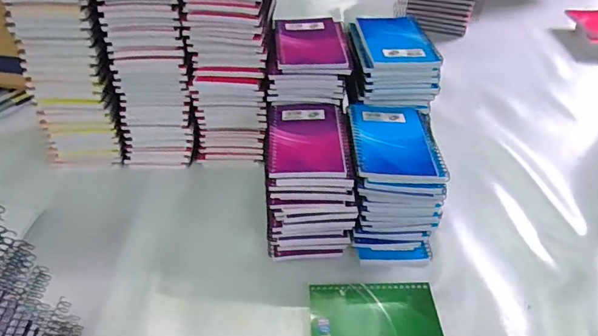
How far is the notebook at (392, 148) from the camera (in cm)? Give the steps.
Edges: (355, 155), (441, 155)
True span ≈ 9.7 cm
Apparent span = 441 − 355 = 86 px
Focal length ≈ 460 px
Distance = focal length × true span / apparent span = 460 × 9.7 / 86 = 51.9 cm
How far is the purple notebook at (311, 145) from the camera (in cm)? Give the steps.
Edges: (267, 139), (345, 139)
True span ≈ 8.9 cm
Apparent span = 345 − 267 = 78 px
Distance = focal length × true span / apparent span = 460 × 8.9 / 78 = 52.5 cm
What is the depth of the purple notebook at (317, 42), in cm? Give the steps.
Edges: (275, 45), (347, 45)
True span ≈ 9.1 cm
Apparent span = 347 − 275 = 72 px
Distance = focal length × true span / apparent span = 460 × 9.1 / 72 = 58.1 cm
